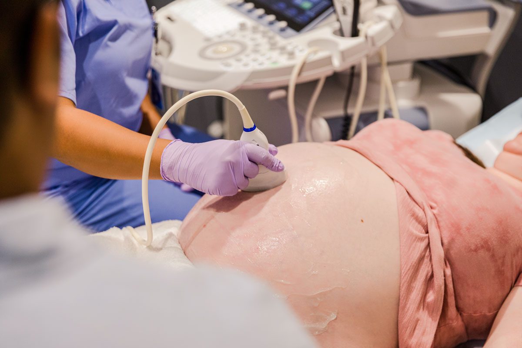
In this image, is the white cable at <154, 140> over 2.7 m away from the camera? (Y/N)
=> N
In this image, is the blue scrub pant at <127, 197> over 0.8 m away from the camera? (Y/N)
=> Y
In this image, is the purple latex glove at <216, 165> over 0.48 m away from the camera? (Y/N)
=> Y
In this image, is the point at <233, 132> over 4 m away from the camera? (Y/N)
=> N
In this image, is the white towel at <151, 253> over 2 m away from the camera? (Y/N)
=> N
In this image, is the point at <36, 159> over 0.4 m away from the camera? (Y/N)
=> Y
